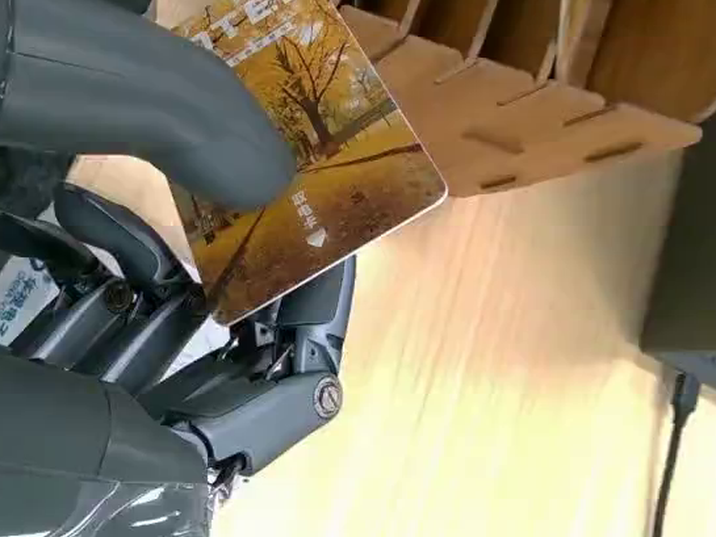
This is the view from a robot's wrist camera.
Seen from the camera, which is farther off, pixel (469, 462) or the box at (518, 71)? pixel (469, 462)
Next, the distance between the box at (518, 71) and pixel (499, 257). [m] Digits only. 0.156
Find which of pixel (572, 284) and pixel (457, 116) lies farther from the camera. pixel (572, 284)
